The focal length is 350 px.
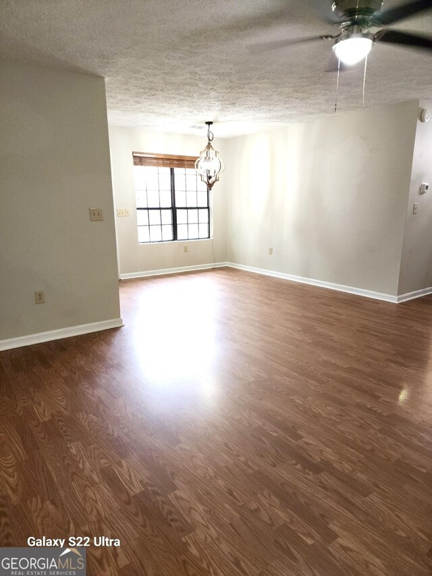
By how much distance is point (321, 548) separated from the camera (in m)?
1.35

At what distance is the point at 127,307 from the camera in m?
4.49

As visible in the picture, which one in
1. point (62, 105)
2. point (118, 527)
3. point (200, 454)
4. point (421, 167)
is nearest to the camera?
point (118, 527)

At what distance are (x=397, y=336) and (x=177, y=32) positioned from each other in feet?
10.4

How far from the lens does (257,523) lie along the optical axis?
57.4 inches

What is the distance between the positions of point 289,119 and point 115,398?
457 centimetres

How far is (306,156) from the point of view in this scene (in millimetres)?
5457

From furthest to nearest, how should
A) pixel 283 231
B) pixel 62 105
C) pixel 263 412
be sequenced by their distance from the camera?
pixel 283 231, pixel 62 105, pixel 263 412

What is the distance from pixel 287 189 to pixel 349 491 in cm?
498

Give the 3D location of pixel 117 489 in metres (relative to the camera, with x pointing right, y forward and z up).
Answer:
(-0.46, 1.64, -0.94)

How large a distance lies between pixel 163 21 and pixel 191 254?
4.72 metres

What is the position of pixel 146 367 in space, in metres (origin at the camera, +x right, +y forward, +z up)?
(-0.57, 2.87, -0.65)

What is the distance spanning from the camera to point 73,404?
2.35m

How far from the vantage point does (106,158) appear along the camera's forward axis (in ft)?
11.3

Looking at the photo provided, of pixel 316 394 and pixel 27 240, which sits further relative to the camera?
pixel 27 240

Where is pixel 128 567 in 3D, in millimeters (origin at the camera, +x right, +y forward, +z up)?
(-321, 1293, -1026)

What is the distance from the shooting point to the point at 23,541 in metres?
1.39

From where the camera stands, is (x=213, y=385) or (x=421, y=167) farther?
(x=421, y=167)

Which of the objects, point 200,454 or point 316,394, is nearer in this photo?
point 200,454

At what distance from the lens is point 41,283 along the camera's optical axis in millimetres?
3303

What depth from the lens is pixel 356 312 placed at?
4.21 meters

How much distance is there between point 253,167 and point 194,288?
8.59 feet

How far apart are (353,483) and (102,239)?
298 cm
